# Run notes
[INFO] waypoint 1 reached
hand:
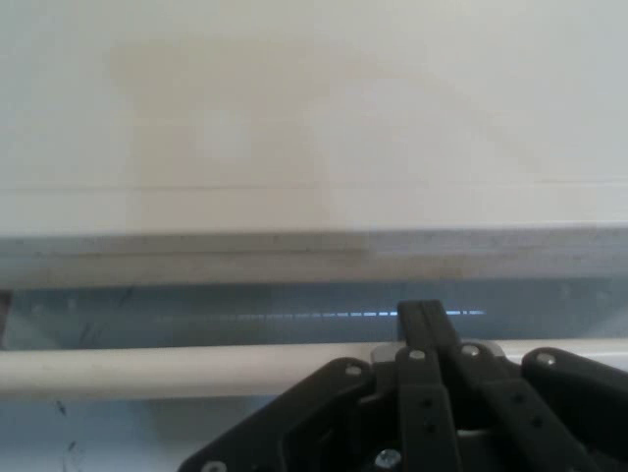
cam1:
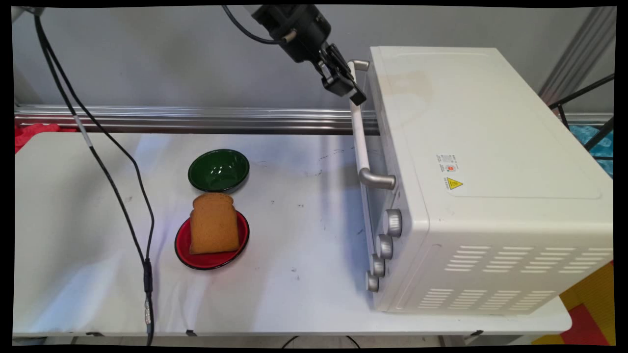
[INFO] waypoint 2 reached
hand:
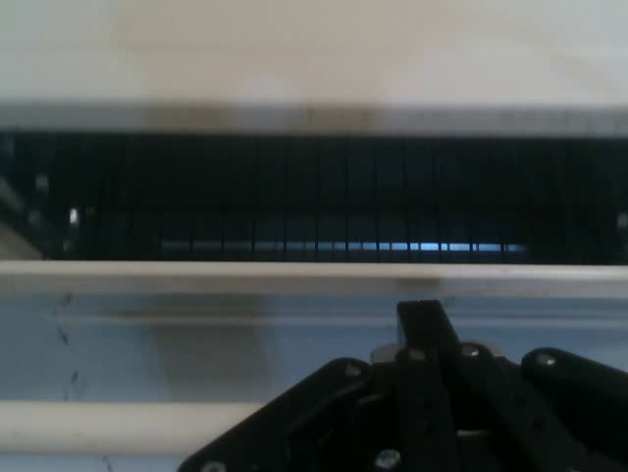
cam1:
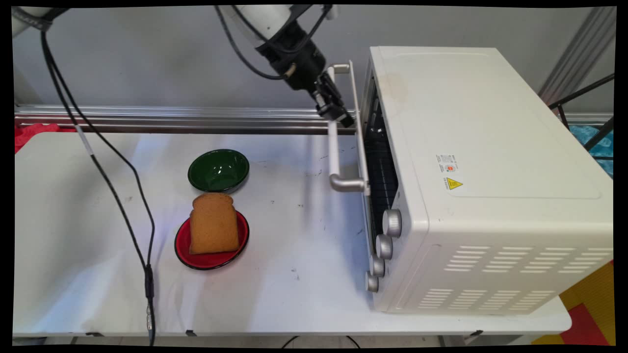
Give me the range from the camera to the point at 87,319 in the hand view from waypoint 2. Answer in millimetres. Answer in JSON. {"result_mm": 454}
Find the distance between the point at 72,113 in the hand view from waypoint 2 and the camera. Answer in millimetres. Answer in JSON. {"result_mm": 190}
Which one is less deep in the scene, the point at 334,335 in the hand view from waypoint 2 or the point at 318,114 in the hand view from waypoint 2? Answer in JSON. {"result": "point at 318,114 in the hand view from waypoint 2"}
